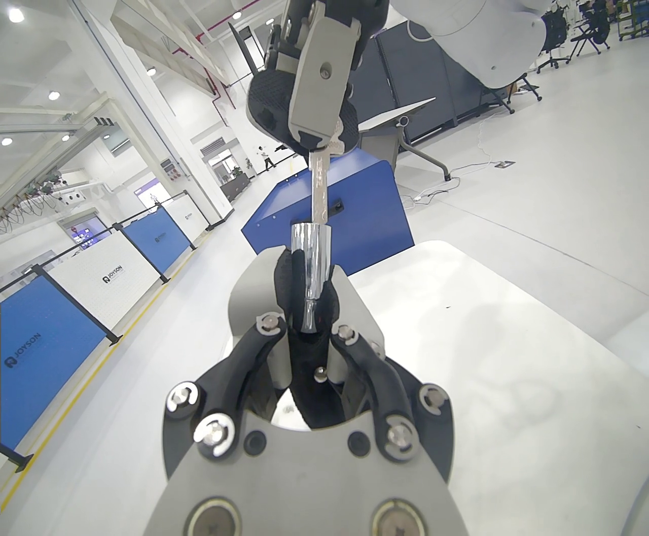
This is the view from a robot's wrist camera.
how far between the surface at (200, 9) and the surface at (465, 87)
(in meters) Tell me briefly.
Approximately 5.59 meters.
Which is the closer of the two, the surface at (377, 230) or the surface at (202, 76)? Answer in a sentence.
The surface at (377, 230) is closer to the camera.
What is the direct line distance between the surface at (155, 359) and the surface at (250, 160), in meters? Tell me briefly.
roughly 6.64 meters
Please tell me the depth of the surface at (94, 39) as seen from the camera. (in meters) Answer in a sentence.
The depth is 3.50 meters.
distance camera the surface at (465, 87)
(in meters) Answer in a sentence.
It's about 3.47 meters away.
Give me the depth of the surface at (200, 9). (in meters) Tell me briefly.
Close to 4.70 meters.
Which is further into the scene, the surface at (250, 160) or the surface at (155, 359)? Tell me briefly.
the surface at (250, 160)
